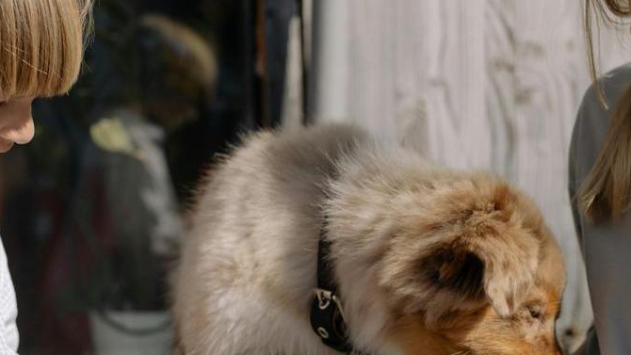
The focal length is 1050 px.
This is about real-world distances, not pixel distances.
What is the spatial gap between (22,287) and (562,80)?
219cm

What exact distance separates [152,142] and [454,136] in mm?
1208

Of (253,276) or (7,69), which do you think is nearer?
(7,69)

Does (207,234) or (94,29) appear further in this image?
(94,29)

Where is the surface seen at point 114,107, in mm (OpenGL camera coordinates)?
(-756, 261, -4002)

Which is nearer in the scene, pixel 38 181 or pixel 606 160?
pixel 606 160

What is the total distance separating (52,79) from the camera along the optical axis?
1.96 metres

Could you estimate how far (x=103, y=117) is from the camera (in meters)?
4.00

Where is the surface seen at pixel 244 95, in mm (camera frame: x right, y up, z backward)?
(-265, 305, -3954)

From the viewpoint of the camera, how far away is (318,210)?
115 inches

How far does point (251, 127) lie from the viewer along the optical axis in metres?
3.96

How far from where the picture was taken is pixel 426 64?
3456 mm

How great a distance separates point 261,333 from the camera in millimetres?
2849

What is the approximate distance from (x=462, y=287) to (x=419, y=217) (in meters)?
0.21

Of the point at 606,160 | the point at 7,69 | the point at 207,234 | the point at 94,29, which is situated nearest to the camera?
the point at 7,69

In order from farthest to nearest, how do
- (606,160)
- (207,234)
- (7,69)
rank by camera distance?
(207,234)
(606,160)
(7,69)

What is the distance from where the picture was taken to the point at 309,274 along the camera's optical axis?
9.37ft

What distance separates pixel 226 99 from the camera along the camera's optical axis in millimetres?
3966

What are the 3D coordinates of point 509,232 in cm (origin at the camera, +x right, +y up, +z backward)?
(49, -14, -264)

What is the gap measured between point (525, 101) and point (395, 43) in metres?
0.47

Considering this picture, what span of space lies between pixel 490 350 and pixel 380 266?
1.22 ft

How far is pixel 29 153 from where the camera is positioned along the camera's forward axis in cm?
402

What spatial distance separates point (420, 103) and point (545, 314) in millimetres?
956
